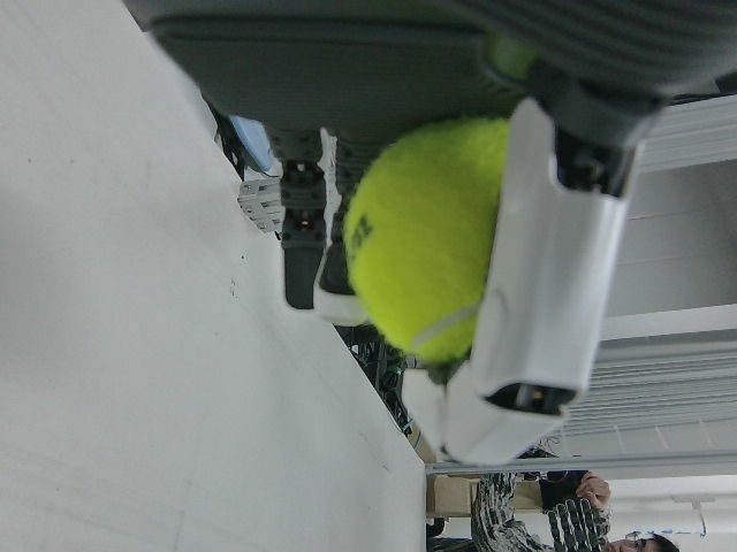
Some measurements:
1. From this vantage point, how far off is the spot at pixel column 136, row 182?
About 17.7 inches.
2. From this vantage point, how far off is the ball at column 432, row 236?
About 4.2 inches.
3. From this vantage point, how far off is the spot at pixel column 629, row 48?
About 2.7 inches.
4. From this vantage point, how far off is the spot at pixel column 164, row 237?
About 18.8 inches.
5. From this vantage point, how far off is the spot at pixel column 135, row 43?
About 18.5 inches.
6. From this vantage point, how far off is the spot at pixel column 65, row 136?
About 14.9 inches.
